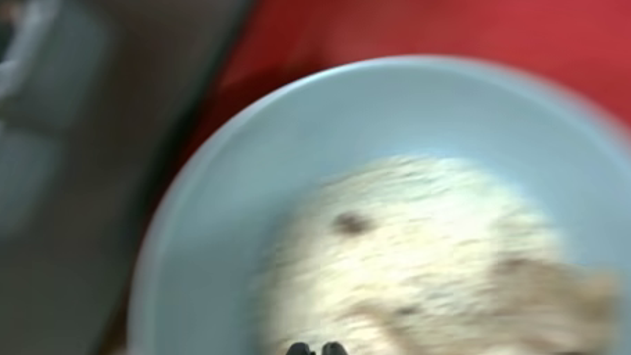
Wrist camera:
- How much distance separates the camera from point [79, 143]? Reply in plain English.
- Around 11.8 centimetres.
- I'd like the distance from the camera to point [330, 43]. Reply in plain English.
- The camera is 15.5 centimetres from point [330, 43].
- Would you say point [344, 255] lies more than 8.2 centimetres from where the camera is?
- yes
